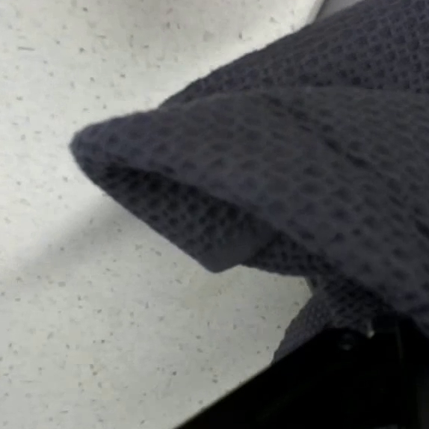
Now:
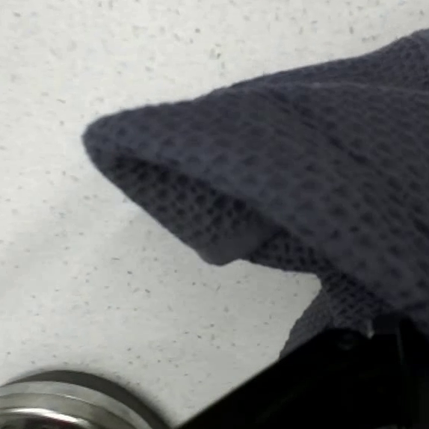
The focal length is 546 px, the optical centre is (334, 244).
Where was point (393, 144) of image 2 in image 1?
moved
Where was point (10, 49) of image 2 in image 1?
out of view
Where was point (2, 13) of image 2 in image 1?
out of view
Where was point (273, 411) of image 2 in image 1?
on the gripper
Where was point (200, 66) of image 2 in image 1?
out of view
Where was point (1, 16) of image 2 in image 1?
out of view
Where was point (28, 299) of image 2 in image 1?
out of view
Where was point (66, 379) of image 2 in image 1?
out of view
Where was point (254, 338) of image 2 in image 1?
out of view
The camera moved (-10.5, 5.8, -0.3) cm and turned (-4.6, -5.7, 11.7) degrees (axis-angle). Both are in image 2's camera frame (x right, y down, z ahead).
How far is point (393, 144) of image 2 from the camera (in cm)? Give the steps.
In image 1: it moved, so can't triangulate
Depth: about 12.4 cm
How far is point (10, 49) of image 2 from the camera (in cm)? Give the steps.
In image 1: out of view, so can't triangulate
Depth: about 25.2 cm
